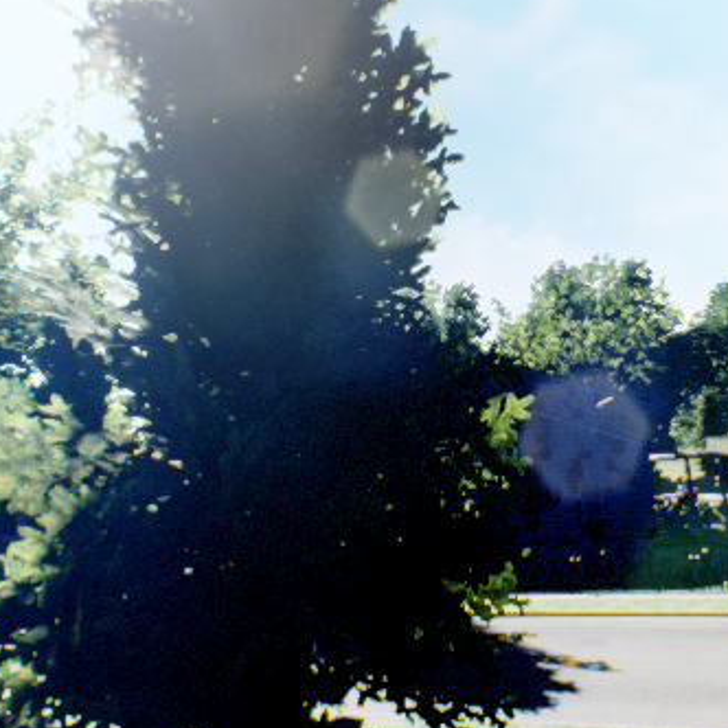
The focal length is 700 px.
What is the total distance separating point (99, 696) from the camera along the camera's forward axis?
27.3 ft

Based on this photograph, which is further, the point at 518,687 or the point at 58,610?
the point at 518,687

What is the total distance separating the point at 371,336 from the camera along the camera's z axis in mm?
9527

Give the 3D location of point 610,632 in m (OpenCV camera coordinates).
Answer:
(6.33, 6.73, 17.68)

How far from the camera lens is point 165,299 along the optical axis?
9372 mm

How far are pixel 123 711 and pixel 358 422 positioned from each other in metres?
3.43

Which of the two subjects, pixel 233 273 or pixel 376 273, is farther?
pixel 376 273

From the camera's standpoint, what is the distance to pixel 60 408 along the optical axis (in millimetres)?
8631

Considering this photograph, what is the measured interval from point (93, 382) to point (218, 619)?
158ft

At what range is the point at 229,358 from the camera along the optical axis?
9.34 metres

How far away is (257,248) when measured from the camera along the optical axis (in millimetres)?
8472

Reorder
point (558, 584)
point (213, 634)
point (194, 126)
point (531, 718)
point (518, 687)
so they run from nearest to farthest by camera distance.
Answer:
point (213, 634) → point (194, 126) → point (531, 718) → point (518, 687) → point (558, 584)

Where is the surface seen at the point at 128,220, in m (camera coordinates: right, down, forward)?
(-2.99, -1.93, 9.63)

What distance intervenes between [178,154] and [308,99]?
1.72 meters

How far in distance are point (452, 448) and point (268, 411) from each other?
2552 mm

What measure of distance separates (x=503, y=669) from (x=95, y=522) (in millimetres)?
11163

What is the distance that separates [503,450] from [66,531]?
5286mm

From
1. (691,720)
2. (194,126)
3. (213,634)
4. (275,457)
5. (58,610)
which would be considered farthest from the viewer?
(691,720)

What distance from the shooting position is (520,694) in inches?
539

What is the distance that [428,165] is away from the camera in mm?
9171

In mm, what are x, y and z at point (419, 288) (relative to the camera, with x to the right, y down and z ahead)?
(803, -1062, 9454)

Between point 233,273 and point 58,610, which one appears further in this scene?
point 233,273

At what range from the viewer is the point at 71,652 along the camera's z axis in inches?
326
